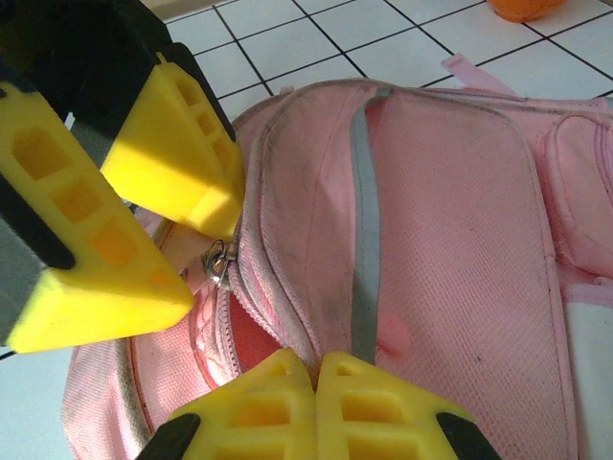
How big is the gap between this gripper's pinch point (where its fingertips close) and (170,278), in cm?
4.3

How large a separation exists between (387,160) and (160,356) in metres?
0.15

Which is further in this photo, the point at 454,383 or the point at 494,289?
the point at 494,289

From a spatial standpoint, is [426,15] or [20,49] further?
[426,15]

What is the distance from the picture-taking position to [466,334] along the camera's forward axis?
0.527 feet

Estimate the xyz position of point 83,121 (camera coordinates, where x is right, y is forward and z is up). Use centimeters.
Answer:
(-8.1, 13.6, 4.1)

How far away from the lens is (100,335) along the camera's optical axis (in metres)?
0.09

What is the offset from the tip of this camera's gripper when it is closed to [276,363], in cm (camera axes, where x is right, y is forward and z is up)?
(-0.9, -1.1, 0.6)

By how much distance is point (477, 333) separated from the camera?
0.16m

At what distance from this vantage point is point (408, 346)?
0.15m

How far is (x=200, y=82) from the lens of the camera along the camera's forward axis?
139mm

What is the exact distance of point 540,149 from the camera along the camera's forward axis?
0.24 m

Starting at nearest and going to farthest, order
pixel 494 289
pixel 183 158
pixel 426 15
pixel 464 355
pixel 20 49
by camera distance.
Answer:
pixel 20 49, pixel 183 158, pixel 464 355, pixel 494 289, pixel 426 15

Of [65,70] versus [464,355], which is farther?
[464,355]

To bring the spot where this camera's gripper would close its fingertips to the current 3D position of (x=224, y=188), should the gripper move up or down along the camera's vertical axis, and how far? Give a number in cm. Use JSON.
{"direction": "up", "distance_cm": 5.1}

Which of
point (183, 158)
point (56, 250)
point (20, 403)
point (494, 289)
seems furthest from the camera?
point (20, 403)

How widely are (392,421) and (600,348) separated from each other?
0.514 ft

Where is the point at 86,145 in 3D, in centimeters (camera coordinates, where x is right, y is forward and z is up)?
(-8.2, 14.0, 3.3)

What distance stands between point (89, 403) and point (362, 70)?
400 millimetres

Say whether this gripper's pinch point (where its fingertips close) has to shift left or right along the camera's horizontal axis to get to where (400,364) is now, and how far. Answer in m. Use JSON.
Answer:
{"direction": "right", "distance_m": 0.035}

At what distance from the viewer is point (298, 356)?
8.6 centimetres

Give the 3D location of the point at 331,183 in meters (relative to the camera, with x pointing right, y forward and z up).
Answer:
(0.012, 0.171, 0.023)

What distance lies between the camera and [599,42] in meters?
0.40

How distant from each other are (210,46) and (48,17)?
1.375ft

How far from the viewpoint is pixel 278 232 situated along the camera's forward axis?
0.12 m

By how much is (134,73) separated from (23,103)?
0.175ft

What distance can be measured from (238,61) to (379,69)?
0.17 m
